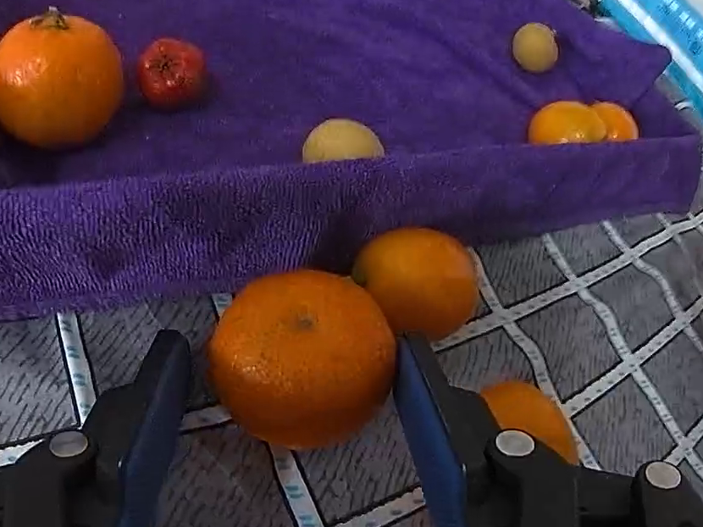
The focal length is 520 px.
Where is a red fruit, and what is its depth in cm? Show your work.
Pixel: (171, 71)
Opposite edges: (137, 72), (207, 72)
Size in the image = 207 − 137 = 70 px
Actual size ≈ 2.3 cm
Depth = focal length × actual size / size in the image = 520 × 2.3 / 70 = 17.1 cm
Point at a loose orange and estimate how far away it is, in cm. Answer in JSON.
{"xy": [300, 356], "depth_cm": 10.0}
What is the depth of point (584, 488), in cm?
6.5
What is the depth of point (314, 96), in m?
0.199
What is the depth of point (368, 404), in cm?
10.3
